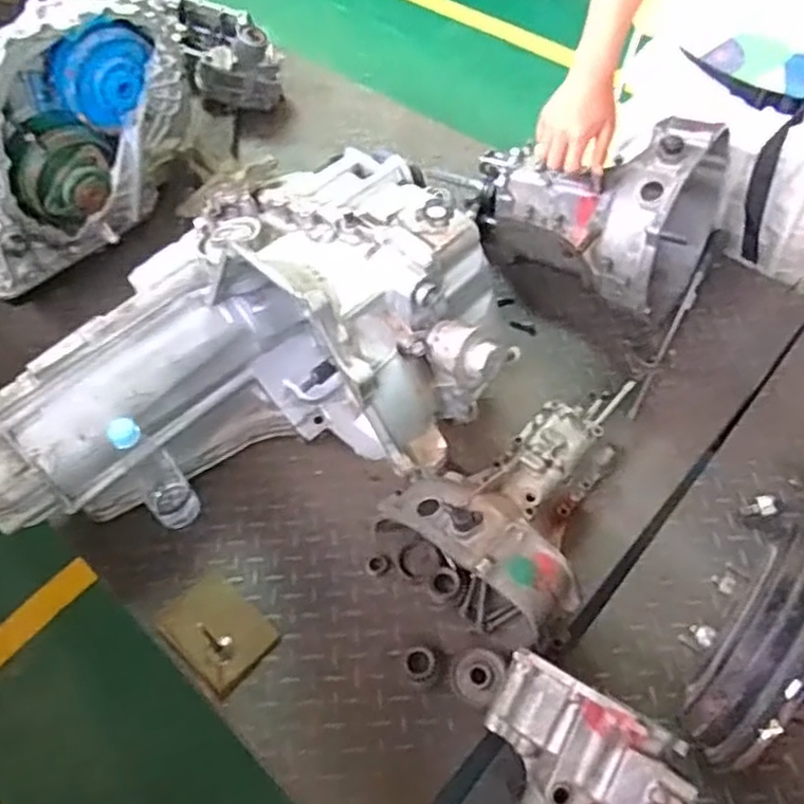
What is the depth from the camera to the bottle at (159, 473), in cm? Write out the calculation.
Edge pixels: (119, 418), (187, 526)
True span across the line of sight ≈ 17.4 cm
Span in the image = √((187 - 119)² + (526 - 418)²) = 128 px
Focal length ≈ 730 px
Distance = focal length × true span / span in the image = 730 × 17.4 / 128 = 99.2 cm
